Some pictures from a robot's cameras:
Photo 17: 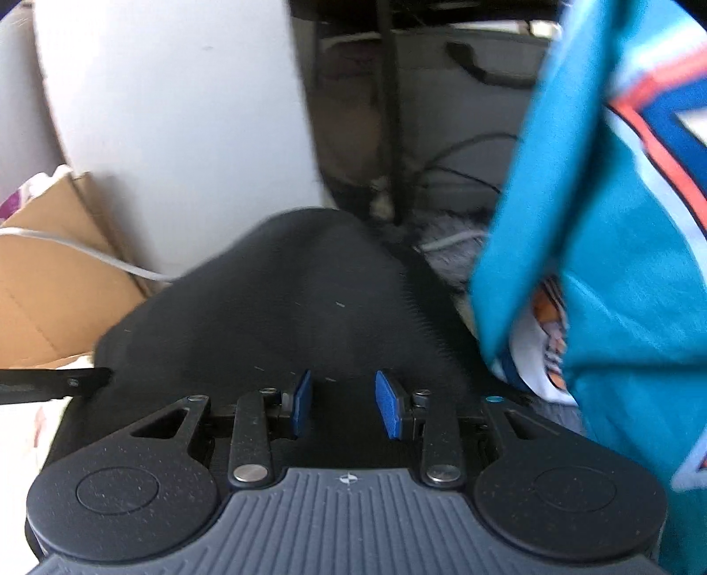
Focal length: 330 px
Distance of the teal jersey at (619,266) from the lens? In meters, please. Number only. 0.090
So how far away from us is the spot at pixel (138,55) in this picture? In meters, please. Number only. 0.174
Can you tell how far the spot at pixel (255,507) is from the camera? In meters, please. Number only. 0.047
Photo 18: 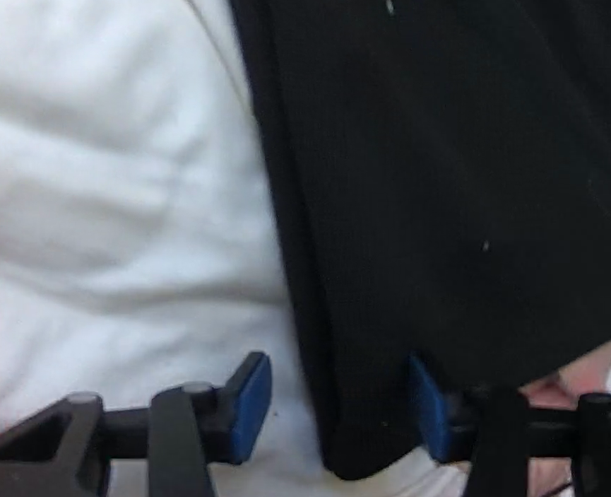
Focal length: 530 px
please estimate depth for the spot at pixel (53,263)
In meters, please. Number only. 0.127
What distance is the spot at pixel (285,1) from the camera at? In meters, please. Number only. 0.131
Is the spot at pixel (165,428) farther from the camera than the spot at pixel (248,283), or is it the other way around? spot at pixel (248,283)
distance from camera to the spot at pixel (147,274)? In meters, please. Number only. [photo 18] 0.137
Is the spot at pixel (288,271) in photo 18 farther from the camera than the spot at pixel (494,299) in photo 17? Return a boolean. false
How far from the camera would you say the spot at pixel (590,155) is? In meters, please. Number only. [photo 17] 0.089
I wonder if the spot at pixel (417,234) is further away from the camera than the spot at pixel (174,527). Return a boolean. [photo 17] true
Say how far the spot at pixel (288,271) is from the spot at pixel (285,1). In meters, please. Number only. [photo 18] 0.075
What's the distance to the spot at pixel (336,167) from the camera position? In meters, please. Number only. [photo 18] 0.144
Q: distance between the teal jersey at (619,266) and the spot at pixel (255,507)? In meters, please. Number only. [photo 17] 0.132
